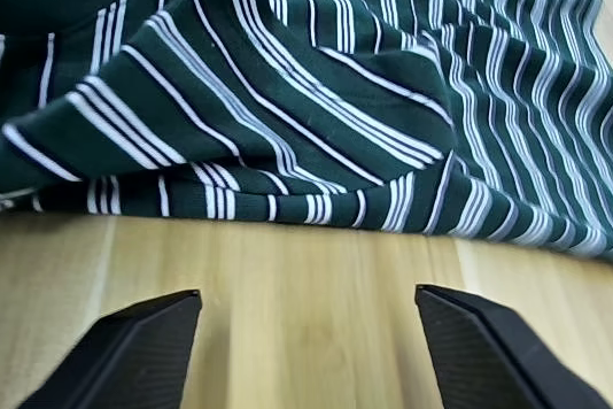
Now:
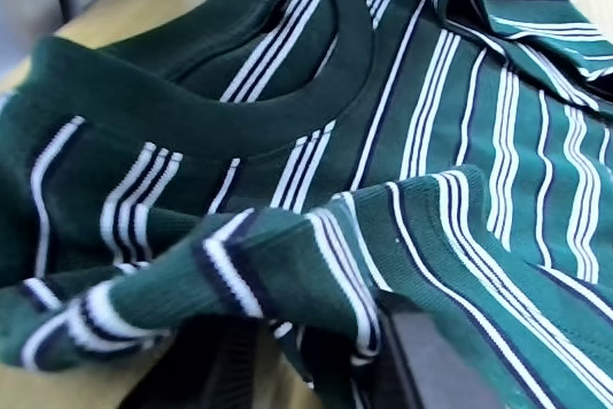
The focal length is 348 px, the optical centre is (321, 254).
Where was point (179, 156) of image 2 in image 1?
[2, 37]
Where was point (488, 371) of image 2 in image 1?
[287, 142]
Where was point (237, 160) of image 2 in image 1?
[52, 34]
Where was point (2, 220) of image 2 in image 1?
out of view
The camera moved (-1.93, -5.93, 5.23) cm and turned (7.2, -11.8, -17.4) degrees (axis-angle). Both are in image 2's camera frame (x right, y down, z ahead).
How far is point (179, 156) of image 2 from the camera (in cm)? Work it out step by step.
Same point in image 1: (2, 37)
Lens distortion: too large to triangulate
Estimated depth: about 9.7 cm
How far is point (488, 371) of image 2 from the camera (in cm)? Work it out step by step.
Same point in image 1: (287, 142)
Lens distortion: small
Without the rotation = (287, 142) rotated by (-7.2, 11.8, 17.4) degrees = (386, 193)
Parallax in y = 193 - 371 = -178 px
Pixels from centre = 193 - 254 = -61 px
Depth = (focal length * move down - pixels from centre * move ahead) / parallax = (348 * (-5.93) - (-61) * 5.23) / (-178) = (-2063.64 - (-319.03)) / (-178) = -1744.61 / (-178) = 9.8 cm
